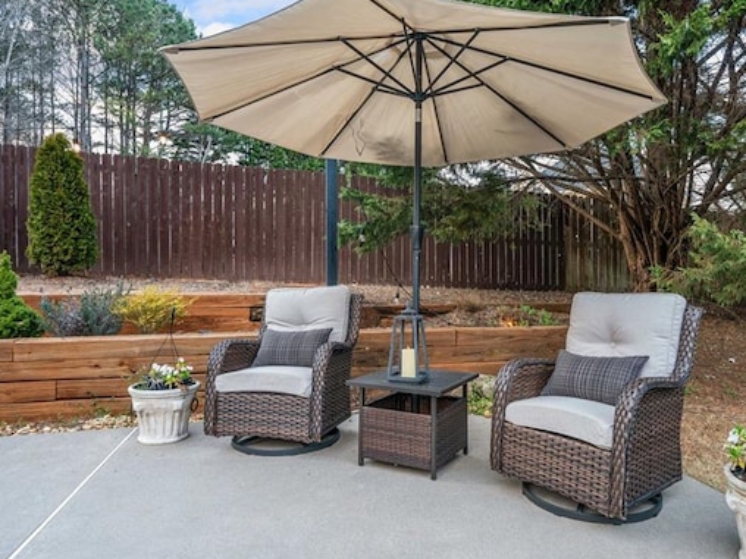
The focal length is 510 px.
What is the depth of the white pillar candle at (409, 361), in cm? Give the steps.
Edges: (409, 347), (408, 378)
Real size ≈ 18.0 cm
Size in the image = sqrt((409 - 408)^2 + (378 - 347)^2) = 31 px
Depth = focal length * real size / size in the image = 510 * 18.0 / 31 = 296.1 cm
